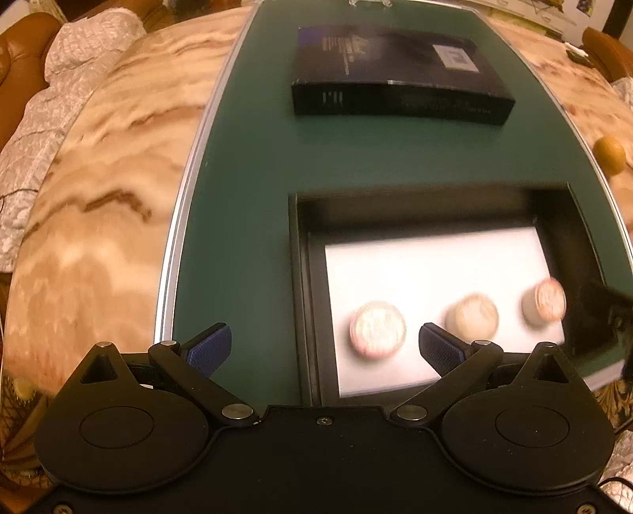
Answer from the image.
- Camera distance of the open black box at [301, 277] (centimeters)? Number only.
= 18.1
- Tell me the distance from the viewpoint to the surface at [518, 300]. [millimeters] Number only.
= 223
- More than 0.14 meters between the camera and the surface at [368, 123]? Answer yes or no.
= yes
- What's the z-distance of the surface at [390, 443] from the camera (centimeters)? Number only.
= 5.1
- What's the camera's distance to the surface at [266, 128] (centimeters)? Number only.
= 31.0
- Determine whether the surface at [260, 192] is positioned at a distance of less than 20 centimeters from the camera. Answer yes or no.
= no
